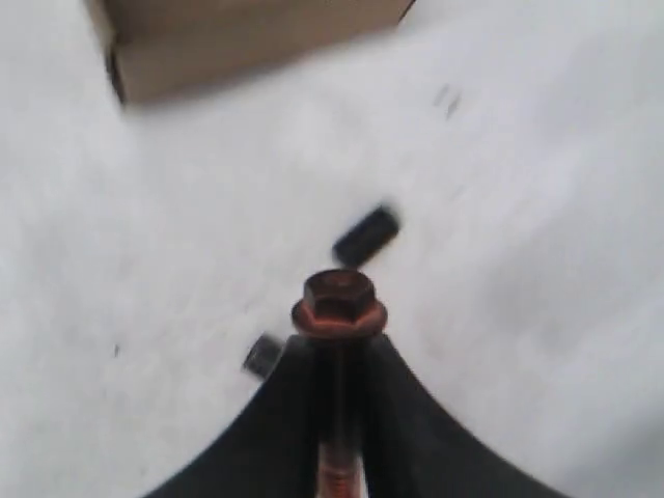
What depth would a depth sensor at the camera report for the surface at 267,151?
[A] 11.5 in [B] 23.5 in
A

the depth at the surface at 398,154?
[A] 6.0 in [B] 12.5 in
B

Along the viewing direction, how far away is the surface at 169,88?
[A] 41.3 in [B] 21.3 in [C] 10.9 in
C

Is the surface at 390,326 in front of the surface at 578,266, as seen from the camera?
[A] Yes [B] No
A

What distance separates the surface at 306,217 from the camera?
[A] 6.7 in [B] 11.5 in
B

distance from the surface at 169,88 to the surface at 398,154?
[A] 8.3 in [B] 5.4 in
B

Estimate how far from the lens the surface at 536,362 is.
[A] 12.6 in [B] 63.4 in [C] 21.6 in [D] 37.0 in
A

